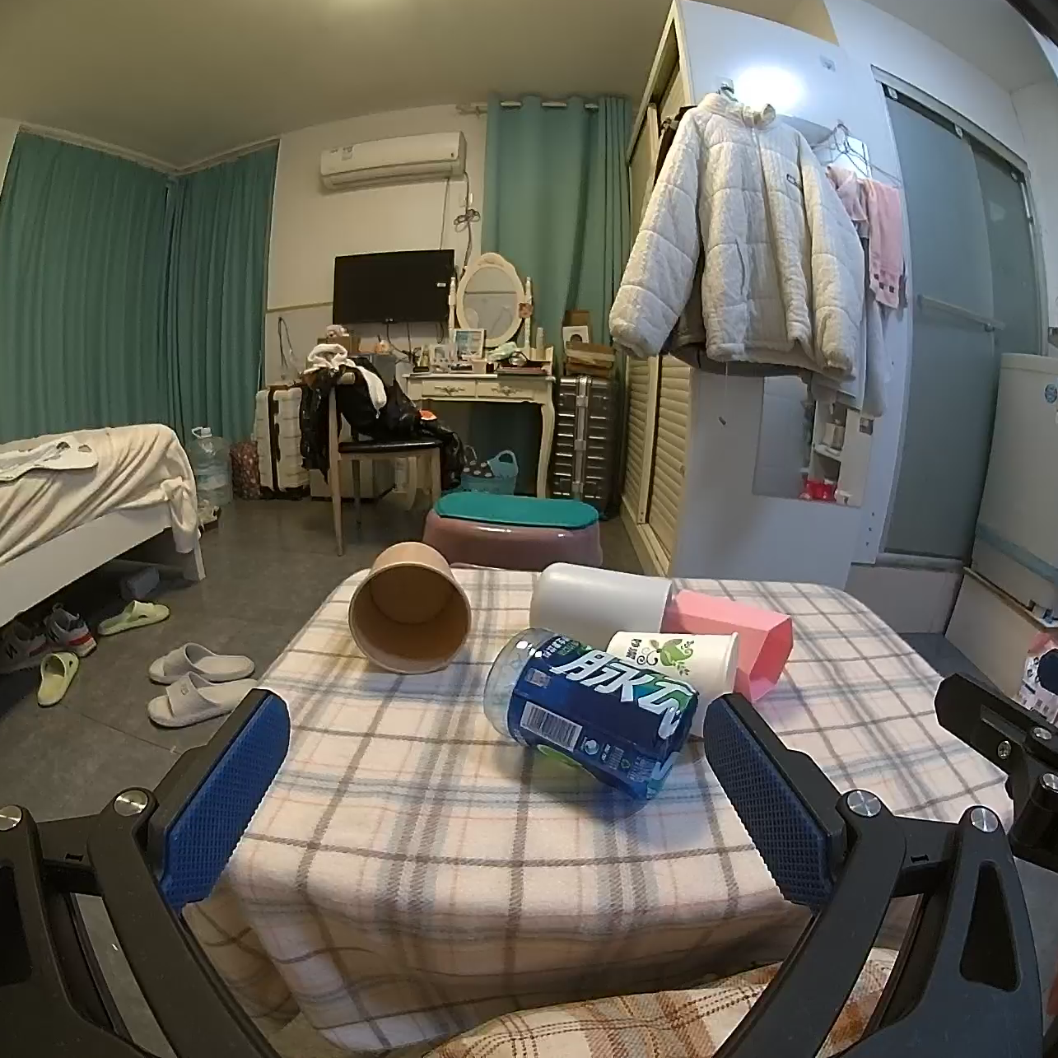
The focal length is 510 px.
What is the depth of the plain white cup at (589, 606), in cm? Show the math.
Physical size ≈ 9.9 cm
Endpoints: (533, 597), (662, 618)
Size in pixels = √((662 - 533)² + (618 - 597)²) = 131 px
Distance = focal length × physical size / size in pixels = 510 × 9.9 / 131 = 38.5 cm
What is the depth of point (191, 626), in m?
1.375
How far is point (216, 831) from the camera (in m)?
0.070
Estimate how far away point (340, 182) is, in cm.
241.9
